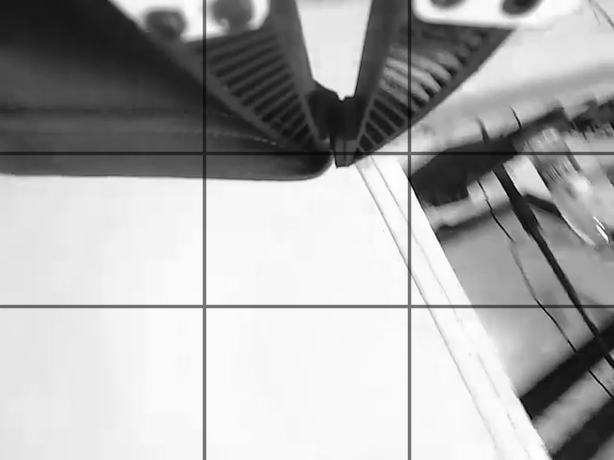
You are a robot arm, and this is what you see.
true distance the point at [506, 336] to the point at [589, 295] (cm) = 25
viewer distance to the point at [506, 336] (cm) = 77
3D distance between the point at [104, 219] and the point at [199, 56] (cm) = 39
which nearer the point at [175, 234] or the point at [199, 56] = point at [199, 56]
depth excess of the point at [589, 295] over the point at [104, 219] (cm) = 44
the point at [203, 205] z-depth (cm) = 48
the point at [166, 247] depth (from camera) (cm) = 45
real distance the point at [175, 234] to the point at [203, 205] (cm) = 5
